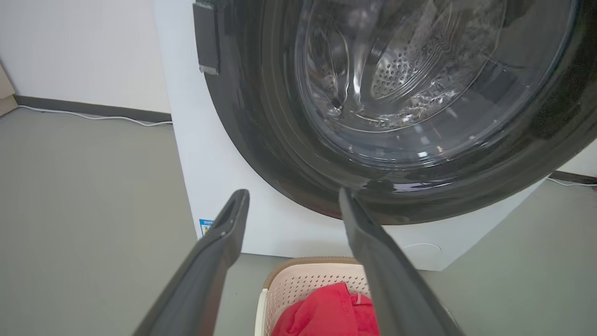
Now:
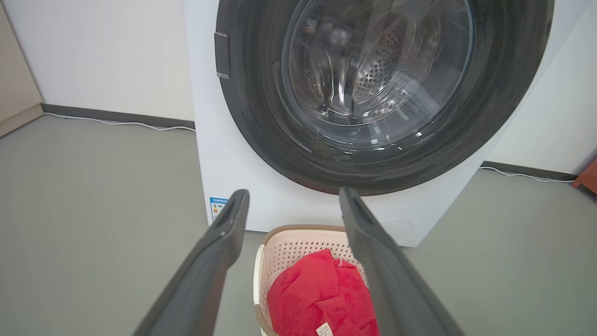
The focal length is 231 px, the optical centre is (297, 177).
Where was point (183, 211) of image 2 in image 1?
[169, 226]
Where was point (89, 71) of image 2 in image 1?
[65, 58]
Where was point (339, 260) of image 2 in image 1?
[357, 295]
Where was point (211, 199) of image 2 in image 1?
[200, 220]
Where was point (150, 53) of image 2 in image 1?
[132, 37]
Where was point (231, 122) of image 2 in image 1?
[220, 128]
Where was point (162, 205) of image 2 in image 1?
[143, 218]
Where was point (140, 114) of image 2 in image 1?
[124, 107]
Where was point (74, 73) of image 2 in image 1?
[48, 60]
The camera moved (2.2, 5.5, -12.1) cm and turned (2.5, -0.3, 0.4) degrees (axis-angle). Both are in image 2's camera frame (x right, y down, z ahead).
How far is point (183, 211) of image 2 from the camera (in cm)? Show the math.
Match in image 1: (169, 226)
Lens distortion: small
With the camera's turn undone = (169, 226) rotated by (-2.5, 0.3, -0.4) degrees = (170, 237)
Shift in y = 237 − 211 = 26 px
Pixels from centre = 237 − 177 = 60 px
Depth = (focal length × move down − pixels from centre × move ahead) / shift = (231 × 5.5 − 60 × (-12.1)) / 26 = (1270.5 − (-726)) / 26 = 1996.5 / 26 = 76.8 cm
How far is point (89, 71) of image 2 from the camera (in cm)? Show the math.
Match in image 1: (65, 58)
Lens distortion: too large to triangulate
Depth ≈ 106.3 cm
